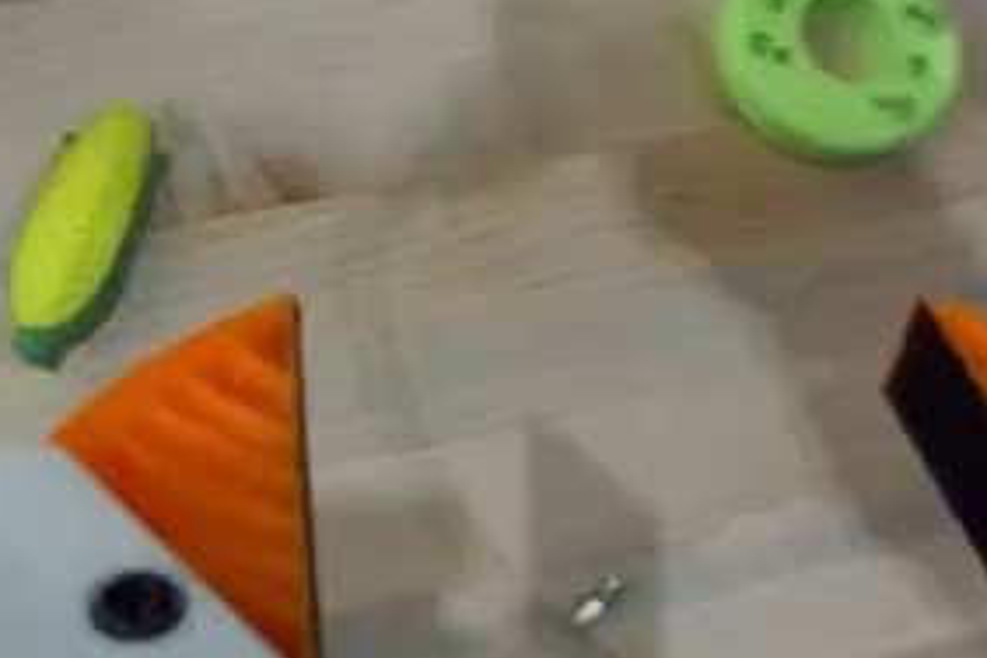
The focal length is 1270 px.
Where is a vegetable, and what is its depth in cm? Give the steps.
Position in the image: (78, 229)
Opposite edges: (30, 363), (130, 101)
Span in the image = sqrt((130 - 30)^2 + (363 - 101)^2) = 280 px
True span ≈ 9.3 cm
Depth = focal length * true span / span in the image = 1270 * 9.3 / 280 = 42.2 cm
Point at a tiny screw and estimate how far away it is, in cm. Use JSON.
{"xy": [596, 600], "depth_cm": 42.6}
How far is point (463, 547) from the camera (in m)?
0.424
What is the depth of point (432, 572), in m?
0.421
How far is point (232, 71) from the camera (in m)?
0.455
